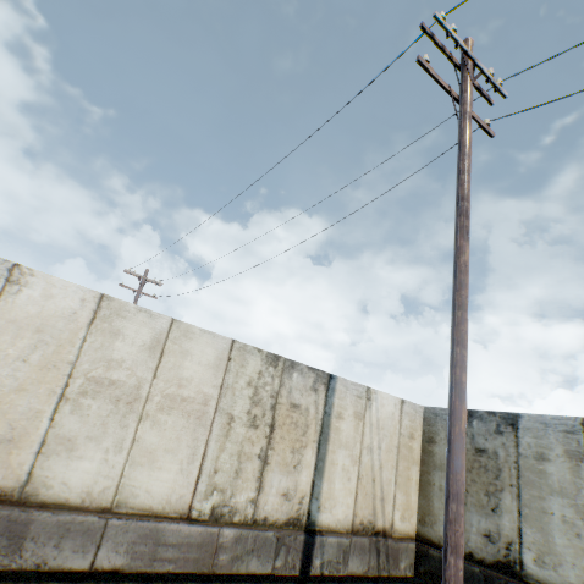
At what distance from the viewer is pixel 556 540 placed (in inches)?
288

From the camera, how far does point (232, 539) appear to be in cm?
673

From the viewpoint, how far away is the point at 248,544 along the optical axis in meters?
6.89

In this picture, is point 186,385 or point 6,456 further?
point 186,385

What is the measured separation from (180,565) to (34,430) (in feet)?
9.88

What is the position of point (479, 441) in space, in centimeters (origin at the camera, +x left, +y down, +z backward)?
(-416, 332, -896)

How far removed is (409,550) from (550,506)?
3.22m

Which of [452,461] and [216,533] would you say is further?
[216,533]

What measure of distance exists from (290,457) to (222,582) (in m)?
2.18

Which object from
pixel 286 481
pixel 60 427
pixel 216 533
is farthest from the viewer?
pixel 286 481

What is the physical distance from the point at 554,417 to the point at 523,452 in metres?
0.95

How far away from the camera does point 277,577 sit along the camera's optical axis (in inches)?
295

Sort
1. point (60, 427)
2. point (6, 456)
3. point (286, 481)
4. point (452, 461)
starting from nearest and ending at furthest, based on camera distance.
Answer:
1. point (452, 461)
2. point (6, 456)
3. point (60, 427)
4. point (286, 481)

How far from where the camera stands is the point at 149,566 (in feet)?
19.4

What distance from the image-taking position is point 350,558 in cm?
810

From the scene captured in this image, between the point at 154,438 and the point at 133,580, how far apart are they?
1952 mm

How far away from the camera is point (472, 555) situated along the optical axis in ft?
27.3

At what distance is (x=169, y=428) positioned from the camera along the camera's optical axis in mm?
6438

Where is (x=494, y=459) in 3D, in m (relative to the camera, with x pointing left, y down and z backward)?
(-4.29, 3.56, -8.59)

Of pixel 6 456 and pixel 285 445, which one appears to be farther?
pixel 285 445

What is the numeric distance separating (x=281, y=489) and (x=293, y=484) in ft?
0.94

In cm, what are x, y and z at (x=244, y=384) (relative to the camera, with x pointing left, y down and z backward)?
(89, 171, -739)

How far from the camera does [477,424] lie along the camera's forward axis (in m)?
9.12
